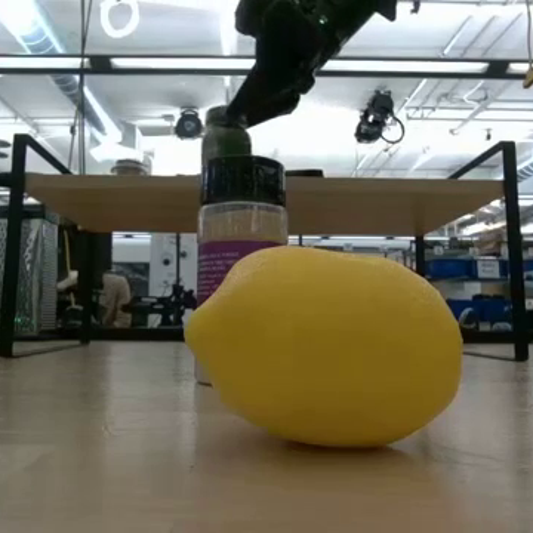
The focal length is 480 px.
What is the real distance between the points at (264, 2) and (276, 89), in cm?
9.0
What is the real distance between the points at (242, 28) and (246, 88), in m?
0.106
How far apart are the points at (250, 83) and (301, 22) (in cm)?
7.6
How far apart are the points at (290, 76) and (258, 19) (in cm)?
8.8
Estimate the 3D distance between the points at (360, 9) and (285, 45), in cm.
11.0
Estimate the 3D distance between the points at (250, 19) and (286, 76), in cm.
9.4
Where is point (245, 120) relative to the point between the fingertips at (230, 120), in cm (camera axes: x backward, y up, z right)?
-2.8, 0.8, 1.6
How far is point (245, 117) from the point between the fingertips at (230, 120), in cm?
3.5
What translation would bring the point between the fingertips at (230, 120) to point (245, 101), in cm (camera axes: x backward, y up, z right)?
3.6, 0.9, 1.6
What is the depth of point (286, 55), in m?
0.462
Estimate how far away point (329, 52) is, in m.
0.514
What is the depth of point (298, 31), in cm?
43.1
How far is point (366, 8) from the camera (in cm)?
50.7
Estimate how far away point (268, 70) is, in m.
0.483
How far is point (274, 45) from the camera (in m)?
0.461
